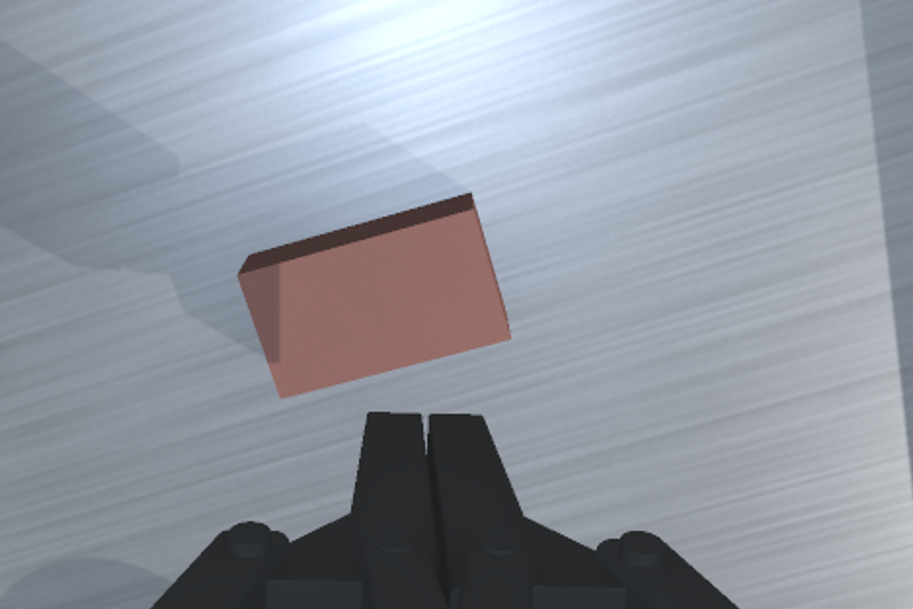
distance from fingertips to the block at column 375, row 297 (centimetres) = 3
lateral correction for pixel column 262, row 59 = left
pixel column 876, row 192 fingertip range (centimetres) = 8
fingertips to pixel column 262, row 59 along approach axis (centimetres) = 3
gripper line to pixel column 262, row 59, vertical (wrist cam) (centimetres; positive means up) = 5
